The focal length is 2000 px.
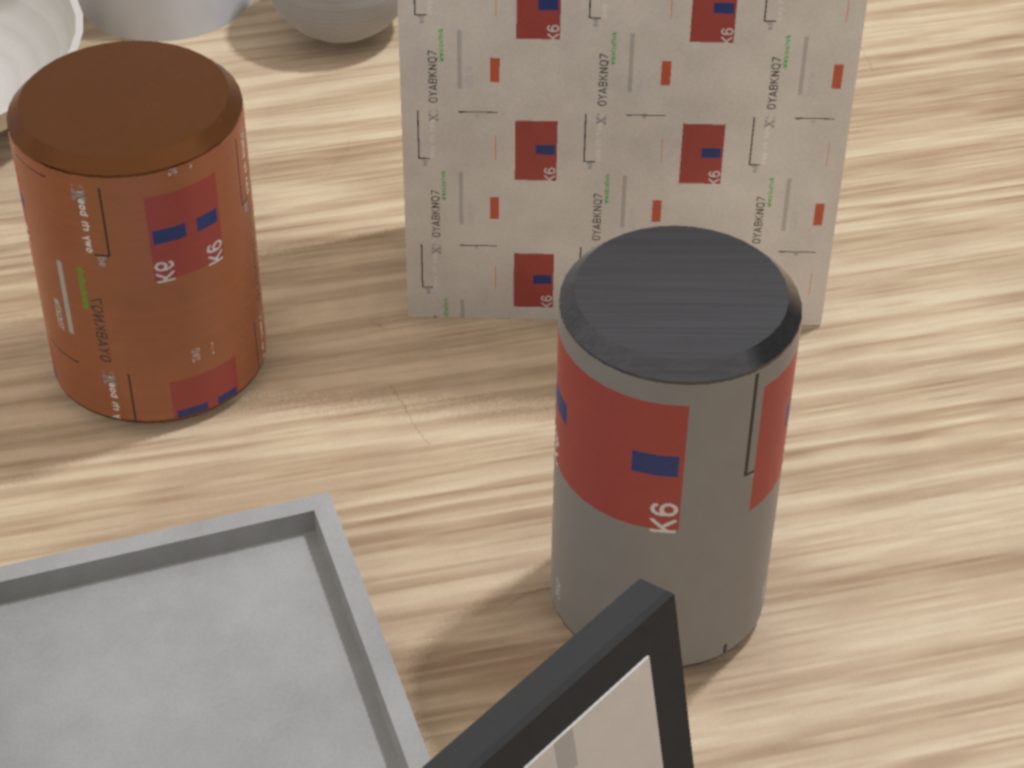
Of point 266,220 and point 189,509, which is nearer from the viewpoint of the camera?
point 189,509

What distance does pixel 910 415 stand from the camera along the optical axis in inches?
26.98

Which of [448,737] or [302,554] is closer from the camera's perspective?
[448,737]

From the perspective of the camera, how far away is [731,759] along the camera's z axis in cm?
57.5

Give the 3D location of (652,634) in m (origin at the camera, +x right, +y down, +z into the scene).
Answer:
(0.025, 0.045, 0.357)

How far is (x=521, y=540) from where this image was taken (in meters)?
0.64

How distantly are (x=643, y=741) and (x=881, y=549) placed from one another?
28.9 centimetres

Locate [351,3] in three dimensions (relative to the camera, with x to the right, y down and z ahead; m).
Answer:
(-0.066, -0.156, 0.822)

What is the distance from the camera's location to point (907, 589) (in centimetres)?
62.5

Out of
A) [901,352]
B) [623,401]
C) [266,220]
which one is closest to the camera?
[623,401]

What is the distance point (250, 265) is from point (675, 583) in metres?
0.19

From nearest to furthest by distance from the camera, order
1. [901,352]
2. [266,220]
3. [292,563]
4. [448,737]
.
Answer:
[448,737] → [292,563] → [901,352] → [266,220]

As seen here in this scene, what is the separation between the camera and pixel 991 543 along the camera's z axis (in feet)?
2.10

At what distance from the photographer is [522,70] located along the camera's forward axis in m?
0.65

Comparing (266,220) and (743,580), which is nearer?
(743,580)

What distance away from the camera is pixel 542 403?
68.8 centimetres

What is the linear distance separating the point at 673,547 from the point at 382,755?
0.10 metres

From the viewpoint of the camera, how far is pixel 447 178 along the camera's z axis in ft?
2.23

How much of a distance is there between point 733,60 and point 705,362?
163 millimetres

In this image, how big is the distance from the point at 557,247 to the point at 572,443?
0.16 meters

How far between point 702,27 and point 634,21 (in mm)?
22

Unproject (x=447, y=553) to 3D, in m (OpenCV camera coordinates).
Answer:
(-0.020, 0.054, 0.635)

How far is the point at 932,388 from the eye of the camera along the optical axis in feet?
2.28
